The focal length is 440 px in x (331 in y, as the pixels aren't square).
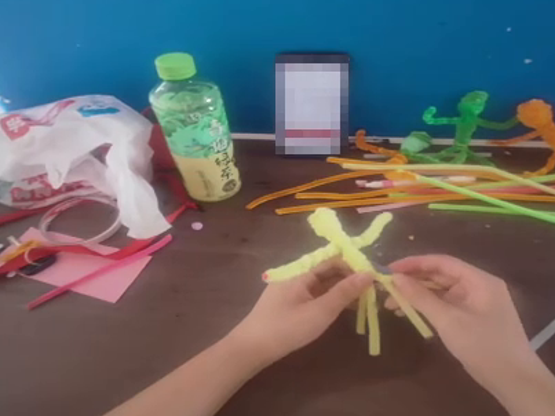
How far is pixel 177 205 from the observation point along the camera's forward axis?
487 mm

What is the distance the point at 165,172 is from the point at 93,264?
154 mm

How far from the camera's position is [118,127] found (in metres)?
0.38

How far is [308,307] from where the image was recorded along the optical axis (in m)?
0.32

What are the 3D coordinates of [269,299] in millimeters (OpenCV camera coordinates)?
(-6, 86, 329)

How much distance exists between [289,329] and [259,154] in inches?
11.79

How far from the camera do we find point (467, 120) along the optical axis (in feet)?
1.53

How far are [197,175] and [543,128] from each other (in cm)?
37.6

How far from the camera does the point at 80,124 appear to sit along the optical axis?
1.298 ft

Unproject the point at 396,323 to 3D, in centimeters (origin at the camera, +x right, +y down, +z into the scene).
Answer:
(10.0, 12.8, 38.9)

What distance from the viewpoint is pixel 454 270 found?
323mm

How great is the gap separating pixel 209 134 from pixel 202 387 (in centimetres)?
25.4

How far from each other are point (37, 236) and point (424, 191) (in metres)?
0.41

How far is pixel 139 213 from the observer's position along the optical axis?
0.38 meters

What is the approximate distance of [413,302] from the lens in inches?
12.59

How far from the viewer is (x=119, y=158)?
37.3cm

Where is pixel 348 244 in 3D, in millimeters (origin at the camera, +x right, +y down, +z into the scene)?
(54, 35, 339)
